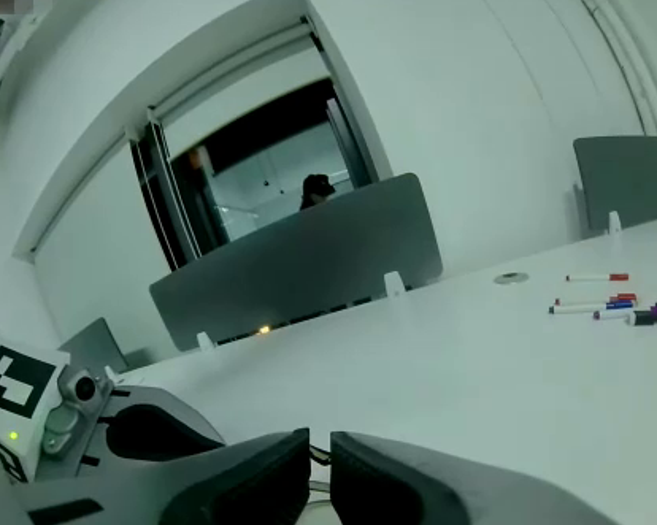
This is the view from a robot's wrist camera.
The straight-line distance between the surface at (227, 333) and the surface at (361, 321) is 39.9 centimeters.
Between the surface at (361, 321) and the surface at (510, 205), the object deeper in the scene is the surface at (510, 205).
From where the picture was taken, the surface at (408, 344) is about 31.3 centimeters away.
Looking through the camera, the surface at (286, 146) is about 116.4 centimeters away.
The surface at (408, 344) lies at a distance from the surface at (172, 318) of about 69.3 centimeters.
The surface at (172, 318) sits 65.2 centimeters from the camera.
